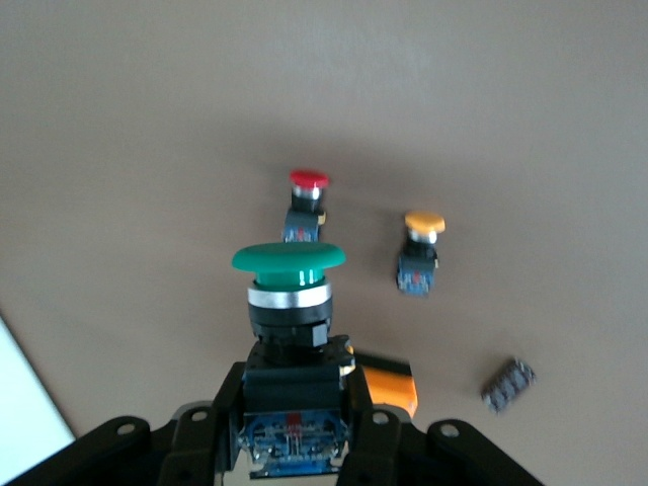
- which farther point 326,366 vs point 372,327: Point 372,327.
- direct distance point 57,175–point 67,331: 0.199 m.
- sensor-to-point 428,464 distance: 0.103 m.
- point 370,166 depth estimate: 0.388 m.
